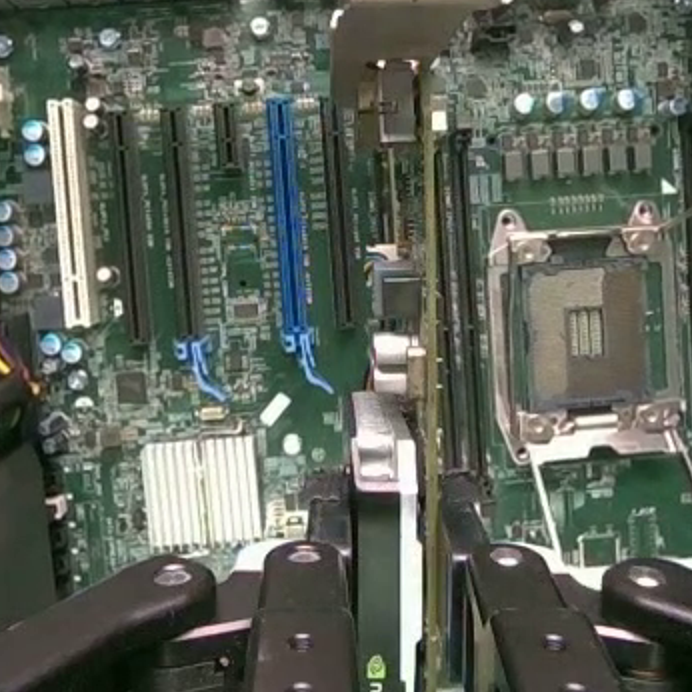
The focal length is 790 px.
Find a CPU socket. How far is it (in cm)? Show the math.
Position in the image: (583, 321)
Edge pixels: (577, 228), (591, 450)
Span in pixels = √((591 − 577)² + (450 − 228)²) = 222 px
True span ≈ 8.7 cm
Distance = focal length × true span ÷ span in pixels = 790 × 8.7 ÷ 222 = 31.0 cm
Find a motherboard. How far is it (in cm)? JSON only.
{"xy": [215, 259], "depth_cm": 31.0}
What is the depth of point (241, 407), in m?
0.31
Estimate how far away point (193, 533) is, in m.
0.31
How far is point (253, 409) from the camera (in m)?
0.31
